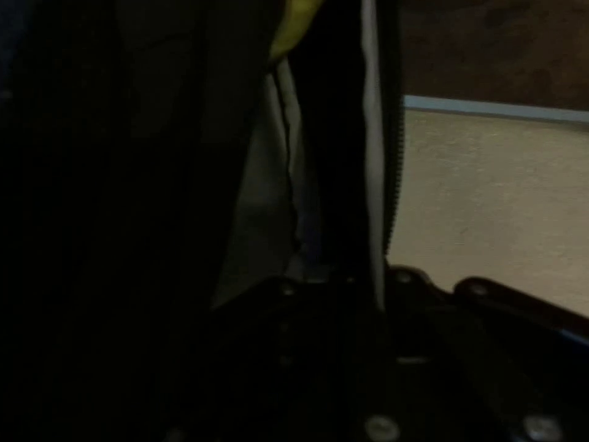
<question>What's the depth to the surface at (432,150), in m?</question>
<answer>0.316 m</answer>
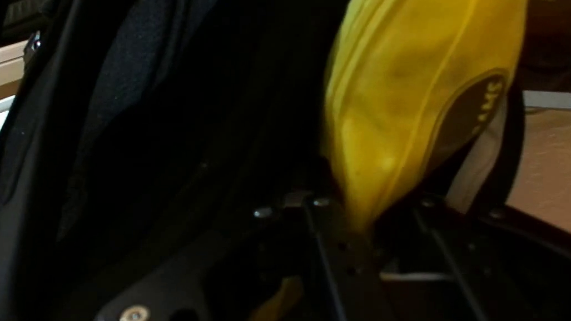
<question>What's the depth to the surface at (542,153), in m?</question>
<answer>0.271 m</answer>
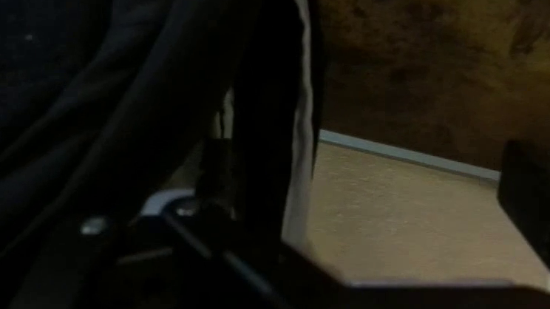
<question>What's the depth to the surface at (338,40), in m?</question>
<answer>0.389 m</answer>
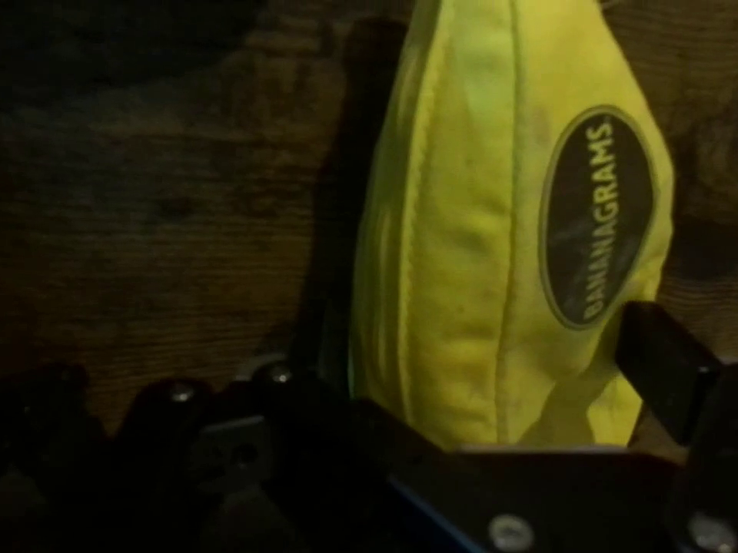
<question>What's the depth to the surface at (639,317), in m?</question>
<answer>0.150 m</answer>
